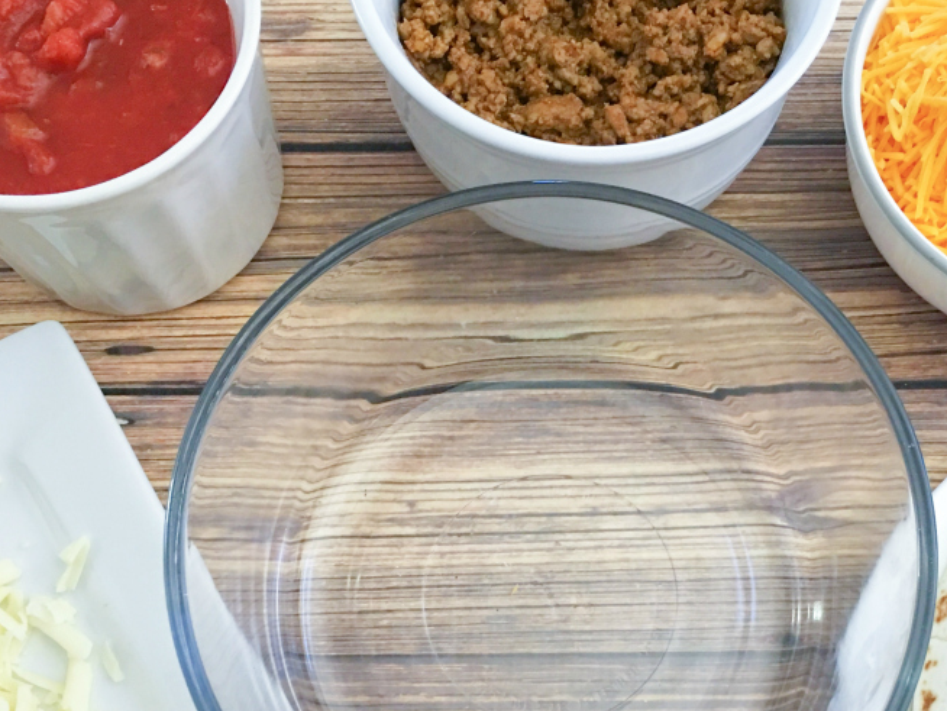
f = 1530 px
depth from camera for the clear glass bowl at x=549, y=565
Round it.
0.46 m
